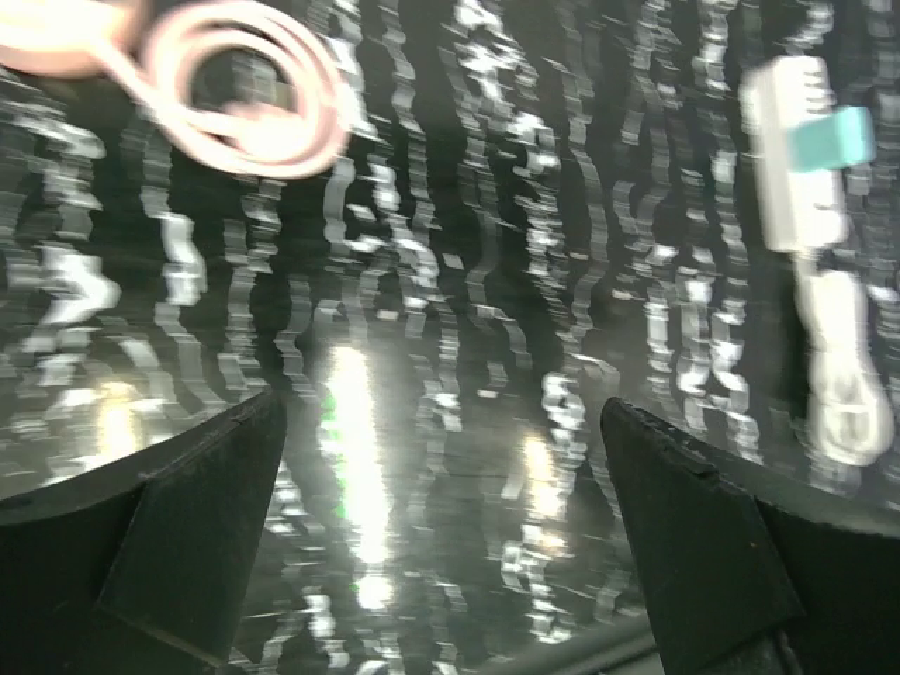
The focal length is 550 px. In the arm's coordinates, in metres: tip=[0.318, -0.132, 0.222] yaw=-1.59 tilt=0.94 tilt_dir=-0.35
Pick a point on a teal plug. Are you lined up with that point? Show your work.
Teal plug: at (836, 141)
Where the gripper would land if lowered vertically: (310, 374)
Error right in the picture ≈ 0.383 m
Error up in the picture ≈ 0.181 m
Picture right, in the arm's axes = (cos(yaw), sin(yaw)) = (cos(-1.59), sin(-1.59)) = (-0.019, -1.000)
Picture up, in the arm's axes = (-sin(yaw), cos(yaw)) = (1.000, -0.019)
Move = error right · picture right + error up · picture up = 0.383 · (-0.019, -1.000) + 0.181 · (1.000, -0.019) = (0.174, -0.386) m
Goal = tip + move = (0.318, -0.132) + (0.174, -0.386) = (0.492, -0.518) m
Distance to move = √(0.174² + (-0.386)²) = 0.423 m
Lined up (within 0.02 m)? 0.423 ≥ 0.02, so no
